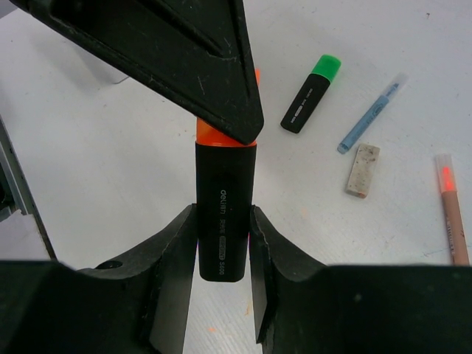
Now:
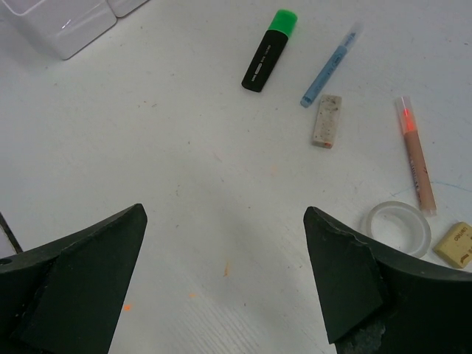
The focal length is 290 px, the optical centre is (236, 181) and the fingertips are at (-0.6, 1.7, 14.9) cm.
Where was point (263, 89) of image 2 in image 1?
[301, 131]
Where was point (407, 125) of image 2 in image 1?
[446, 184]
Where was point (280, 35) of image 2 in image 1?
[322, 79]
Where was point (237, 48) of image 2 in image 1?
[278, 87]
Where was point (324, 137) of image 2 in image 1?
[359, 187]
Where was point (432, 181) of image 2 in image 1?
[467, 245]
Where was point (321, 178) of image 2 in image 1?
[351, 227]
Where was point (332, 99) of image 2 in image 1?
[369, 149]
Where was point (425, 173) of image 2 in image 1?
[461, 237]
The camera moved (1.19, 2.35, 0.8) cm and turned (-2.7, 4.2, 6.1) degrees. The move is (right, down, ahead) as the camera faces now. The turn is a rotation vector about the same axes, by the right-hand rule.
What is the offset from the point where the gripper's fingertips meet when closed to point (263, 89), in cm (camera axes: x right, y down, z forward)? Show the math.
Same point in image 1: (301, 131)
Lens distortion: small
With the camera's turn undone = (301, 131) rotated by (2.7, -4.2, -6.1) degrees = (273, 112)
Disparity in y = 112 − 89 = 23 px
Pixels from centre = 112 − 181 = -69 px
Depth = (focal length × move down − pixels from centre × move ahead) ÷ disparity = (290 × 2.35 − (-69) × 0.8) ÷ 23 = (681.5 − (-55.2)) ÷ 23 = 736.7 ÷ 23 = 32.0 cm
Right of the camera = (x − centre x) × depth ÷ focal length = (263 − 236) × 32.0 ÷ 290 = 3.0 cm
Down from the camera = (y − centre y) × depth ÷ focal length = (89 − 181) × 32.0 ÷ 290 = -10.2 cm
From the fingertips = (right, down, depth) − fingertips = (3.0, -10.2, 32.0) − (-0.6, 1.7, 14.9) = (3.6, -11.9, 17.1) cm
Between the fingers? no
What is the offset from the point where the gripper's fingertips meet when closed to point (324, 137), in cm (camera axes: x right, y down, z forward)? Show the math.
Same point in image 1: (359, 187)
Lens distortion: small
With the camera's turn undone = (359, 187) rotated by (2.7, -4.2, -6.1) degrees = (334, 162)
Disparity in y = 162 − 137 = 25 px
Pixels from centre = 162 − 181 = -19 px
Depth = (focal length × move down − pixels from centre × move ahead) ÷ disparity = (290 × 2.35 − (-19) × 0.8) ÷ 25 = (681.5 − (-15.2)) ÷ 25 = 696.7 ÷ 25 = 27.9 cm
Right of the camera = (x − centre x) × depth ÷ focal length = (324 − 236) × 27.9 ÷ 290 = 8.5 cm
Down from the camera = (y − centre y) × depth ÷ focal length = (137 − 181) × 27.9 ÷ 290 = -4.2 cm
From the fingertips = (right, down, depth) − fingertips = (8.5, -4.2, 27.9) − (-0.6, 1.7, 14.9) = (9.1, -5.9, 13.0) cm
Between the fingers? no
